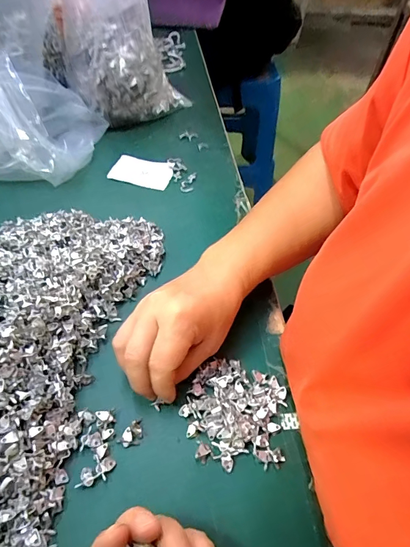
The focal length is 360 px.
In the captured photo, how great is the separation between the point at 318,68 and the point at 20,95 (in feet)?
7.34

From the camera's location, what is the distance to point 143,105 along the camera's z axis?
0.51 metres

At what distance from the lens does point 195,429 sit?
26.9cm

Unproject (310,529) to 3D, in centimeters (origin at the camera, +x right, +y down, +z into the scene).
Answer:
(7.3, 17.7, 23.5)

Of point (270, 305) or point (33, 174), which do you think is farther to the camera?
point (33, 174)

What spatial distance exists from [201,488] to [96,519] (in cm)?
7.5

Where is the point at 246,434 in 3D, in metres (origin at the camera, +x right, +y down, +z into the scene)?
(0.031, 0.122, 0.265)

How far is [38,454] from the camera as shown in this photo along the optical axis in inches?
9.23

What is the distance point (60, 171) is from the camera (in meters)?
0.45

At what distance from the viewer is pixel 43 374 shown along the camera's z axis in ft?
0.90

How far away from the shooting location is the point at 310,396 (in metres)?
0.23

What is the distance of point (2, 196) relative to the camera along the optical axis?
44.6 cm

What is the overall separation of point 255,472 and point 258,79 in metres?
1.20

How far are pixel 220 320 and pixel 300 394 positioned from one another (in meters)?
0.08

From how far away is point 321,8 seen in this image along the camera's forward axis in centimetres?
213.4

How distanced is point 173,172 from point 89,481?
36.7 cm

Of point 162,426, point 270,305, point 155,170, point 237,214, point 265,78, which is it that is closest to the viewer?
point 162,426

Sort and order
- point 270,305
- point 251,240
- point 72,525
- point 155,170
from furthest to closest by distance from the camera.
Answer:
1. point 155,170
2. point 270,305
3. point 251,240
4. point 72,525

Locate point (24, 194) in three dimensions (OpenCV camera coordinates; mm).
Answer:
(-221, -95, 447)

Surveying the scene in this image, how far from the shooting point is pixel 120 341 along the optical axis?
26.8 cm

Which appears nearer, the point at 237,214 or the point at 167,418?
the point at 167,418

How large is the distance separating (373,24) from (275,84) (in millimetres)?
1638

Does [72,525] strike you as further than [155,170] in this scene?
No
